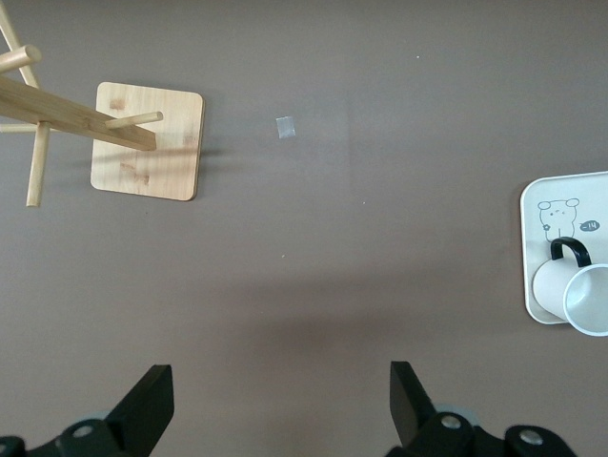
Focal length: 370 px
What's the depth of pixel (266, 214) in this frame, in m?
0.561

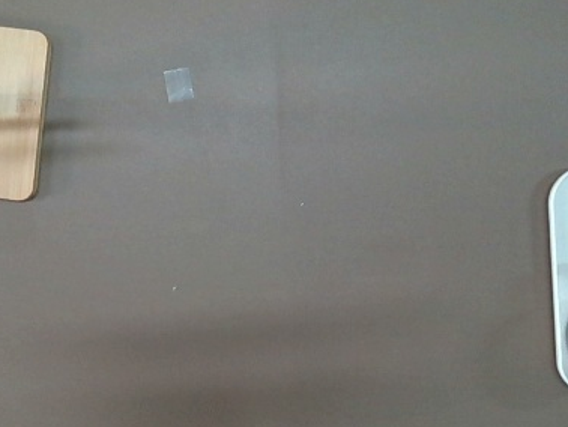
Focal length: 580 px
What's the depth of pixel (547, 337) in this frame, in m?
0.584

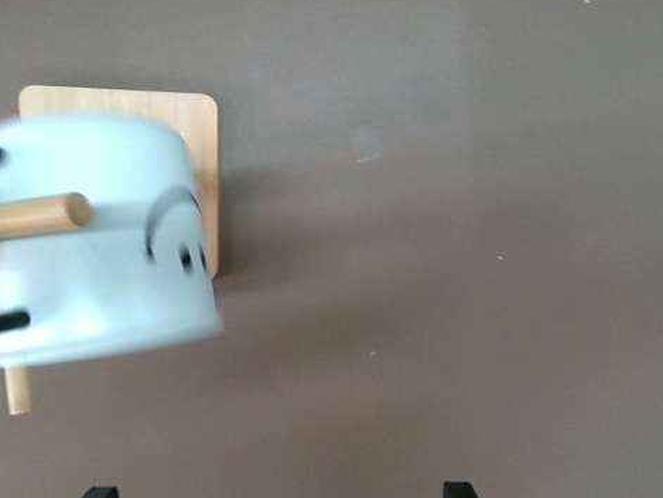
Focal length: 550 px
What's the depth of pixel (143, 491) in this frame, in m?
0.516

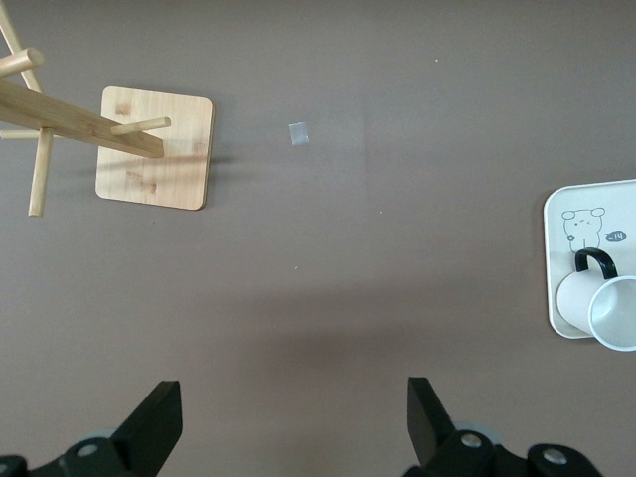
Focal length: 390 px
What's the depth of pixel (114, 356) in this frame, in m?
0.587

